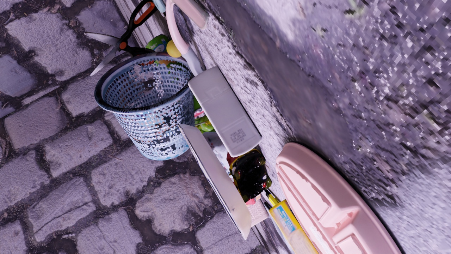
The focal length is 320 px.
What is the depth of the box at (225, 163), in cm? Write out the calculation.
Edges: (208, 131), (254, 203)
True span ≈ 19.6 cm
Span in pixels = √((254 - 208)² + (203 - 131)²) = 85 px
Depth = focal length · true span / span in pixels = 320 · 19.6 / 85 = 73.8 cm
